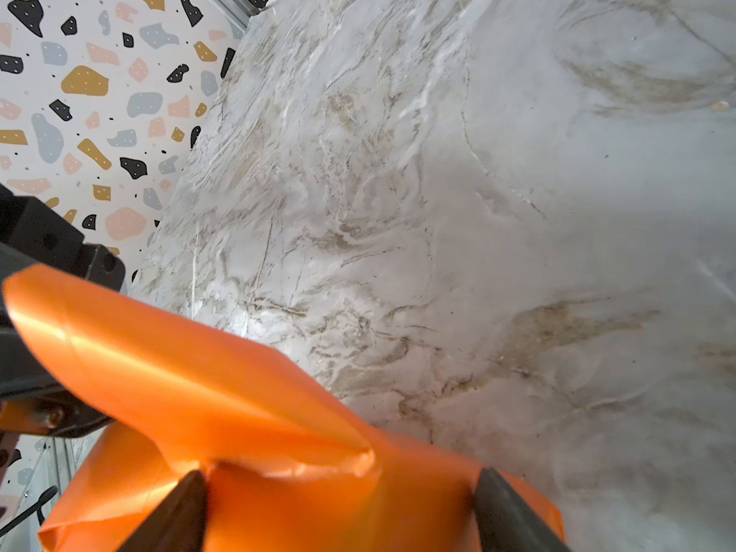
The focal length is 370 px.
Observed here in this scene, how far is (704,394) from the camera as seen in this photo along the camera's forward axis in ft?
0.463

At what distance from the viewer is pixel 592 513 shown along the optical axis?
14.8 centimetres

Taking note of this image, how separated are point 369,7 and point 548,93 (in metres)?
0.249

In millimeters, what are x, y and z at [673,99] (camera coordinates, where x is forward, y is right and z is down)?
(180, 140, -76)

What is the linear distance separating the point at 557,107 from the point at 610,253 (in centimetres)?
8.8

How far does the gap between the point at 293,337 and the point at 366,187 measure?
0.126 metres

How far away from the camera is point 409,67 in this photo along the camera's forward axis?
308mm

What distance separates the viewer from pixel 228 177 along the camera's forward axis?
0.464m

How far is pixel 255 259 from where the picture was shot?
359 mm

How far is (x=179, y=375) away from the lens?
0.072m

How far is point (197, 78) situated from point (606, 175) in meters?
0.682

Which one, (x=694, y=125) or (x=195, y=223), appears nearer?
(x=694, y=125)

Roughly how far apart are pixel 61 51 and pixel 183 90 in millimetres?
171

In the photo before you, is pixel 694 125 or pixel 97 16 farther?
pixel 97 16

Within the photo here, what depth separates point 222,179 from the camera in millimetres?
475

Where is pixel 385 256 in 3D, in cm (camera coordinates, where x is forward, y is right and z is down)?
(25.6, 1.1, -1.3)

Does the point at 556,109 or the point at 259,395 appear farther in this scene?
the point at 556,109

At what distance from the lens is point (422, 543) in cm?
7.8

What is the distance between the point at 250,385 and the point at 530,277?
0.523 ft

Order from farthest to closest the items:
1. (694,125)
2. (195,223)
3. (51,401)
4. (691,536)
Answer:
(195,223) > (694,125) > (691,536) > (51,401)

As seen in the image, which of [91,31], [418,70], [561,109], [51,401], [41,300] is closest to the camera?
[41,300]

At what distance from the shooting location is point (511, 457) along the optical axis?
17.0cm

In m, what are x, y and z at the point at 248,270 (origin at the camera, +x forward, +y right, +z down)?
(0.361, -0.122, -0.005)
